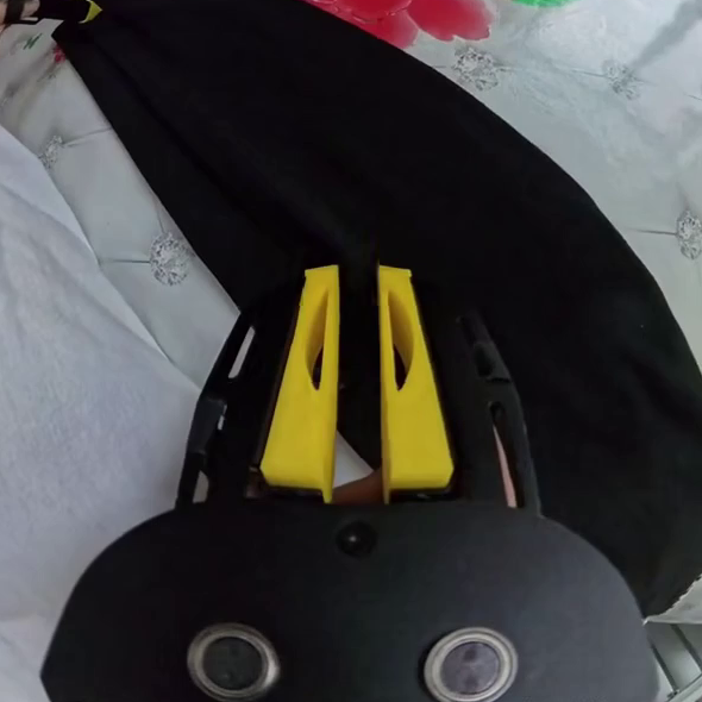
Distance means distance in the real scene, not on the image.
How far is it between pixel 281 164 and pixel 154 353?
0.511ft

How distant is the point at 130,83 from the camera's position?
0.18m

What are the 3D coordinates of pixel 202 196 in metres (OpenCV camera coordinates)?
(-0.100, -0.099, 0.191)

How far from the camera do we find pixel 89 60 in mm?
183

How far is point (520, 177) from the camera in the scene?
0.541 ft

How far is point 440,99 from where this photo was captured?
16.2 centimetres

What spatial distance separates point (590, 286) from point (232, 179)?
0.23m

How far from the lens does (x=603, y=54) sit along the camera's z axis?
0.462 feet

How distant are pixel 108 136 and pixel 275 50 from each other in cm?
16.1

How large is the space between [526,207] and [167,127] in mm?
256

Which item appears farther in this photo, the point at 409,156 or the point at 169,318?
the point at 169,318

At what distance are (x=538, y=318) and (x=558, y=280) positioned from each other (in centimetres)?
2.6

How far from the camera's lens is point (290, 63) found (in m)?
0.17

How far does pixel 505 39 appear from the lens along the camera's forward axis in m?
0.15

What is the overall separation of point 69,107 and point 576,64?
0.46m

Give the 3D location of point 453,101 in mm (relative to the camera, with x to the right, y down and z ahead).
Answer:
(66, -150, 161)

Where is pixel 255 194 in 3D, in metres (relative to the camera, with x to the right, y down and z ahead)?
(-0.060, -0.094, 0.183)

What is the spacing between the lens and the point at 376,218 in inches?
7.11

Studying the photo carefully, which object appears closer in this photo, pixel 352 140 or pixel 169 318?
pixel 352 140

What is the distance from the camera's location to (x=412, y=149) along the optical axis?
0.557ft
